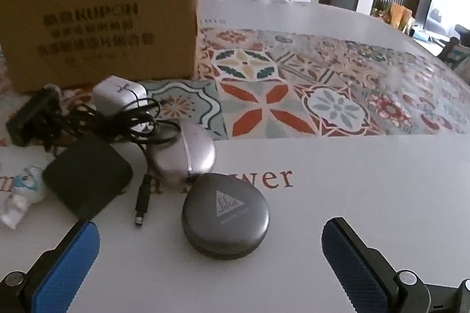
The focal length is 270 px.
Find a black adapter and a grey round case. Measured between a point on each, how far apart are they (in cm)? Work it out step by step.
Black adapter: pixel (87, 177), depth ≈ 16.1 cm
Grey round case: pixel (225, 221), depth ≈ 14.8 cm
Offset in the image plane ≈ 9.0 cm
Depth offset = 16.1 − 14.8 = 1.3 cm
Distance = √(offset in the image plane² + depth offset²) = √(9.0² + 1.3²) = 9.1 cm
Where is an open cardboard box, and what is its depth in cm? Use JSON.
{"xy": [100, 17], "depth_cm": 22.4}
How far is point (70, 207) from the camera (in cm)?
15.2
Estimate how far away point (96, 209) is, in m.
0.165
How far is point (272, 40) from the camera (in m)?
0.418
